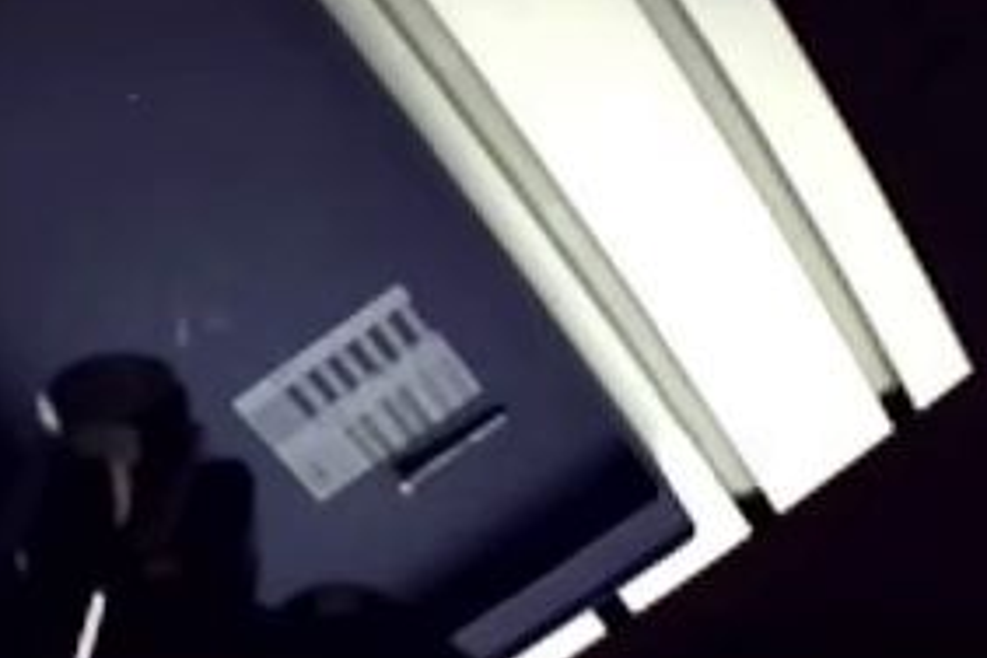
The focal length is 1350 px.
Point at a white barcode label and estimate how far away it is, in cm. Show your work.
Position in the image: (372, 383)
Edge pixels: (280, 457), (438, 336)
Apparent span = sqrt((438 - 280)^2 + (457 - 336)^2) = 199 px
Real span: about 5.0 cm
Depth = focal length * real span / apparent span = 1350 * 5.0 / 199 = 33.9 cm
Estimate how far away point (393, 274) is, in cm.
31.8
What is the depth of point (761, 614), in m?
1.526
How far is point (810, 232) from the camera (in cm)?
34.0
